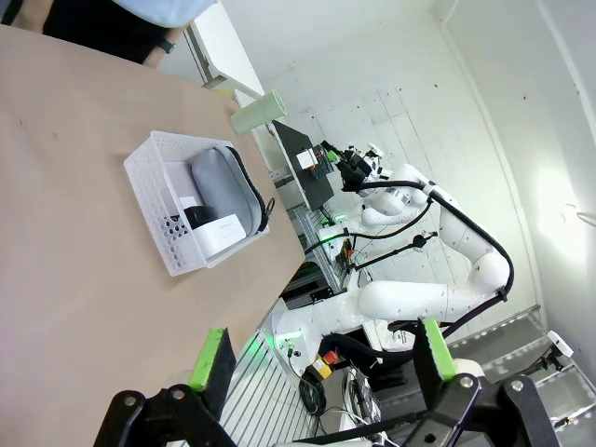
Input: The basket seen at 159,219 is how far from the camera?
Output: 0.46 meters
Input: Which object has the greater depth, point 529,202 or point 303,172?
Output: point 529,202
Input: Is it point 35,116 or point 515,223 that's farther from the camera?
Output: point 515,223
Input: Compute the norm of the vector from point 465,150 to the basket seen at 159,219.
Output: 3.33 meters
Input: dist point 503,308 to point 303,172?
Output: 2.81 meters
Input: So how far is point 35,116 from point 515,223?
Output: 3.80 meters
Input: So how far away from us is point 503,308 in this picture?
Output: 3.23 meters
